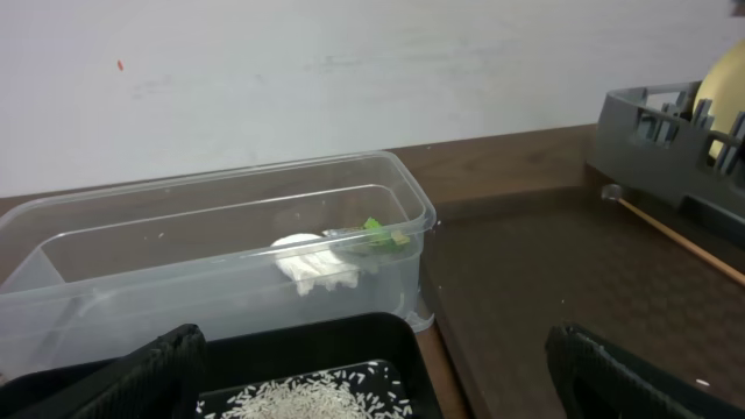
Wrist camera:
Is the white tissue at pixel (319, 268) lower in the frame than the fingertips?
no
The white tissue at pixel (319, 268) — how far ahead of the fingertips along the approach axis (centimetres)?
14.5
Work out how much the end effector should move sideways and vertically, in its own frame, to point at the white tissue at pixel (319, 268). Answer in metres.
left 0.038, then down 0.078
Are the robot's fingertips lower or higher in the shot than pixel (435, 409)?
higher
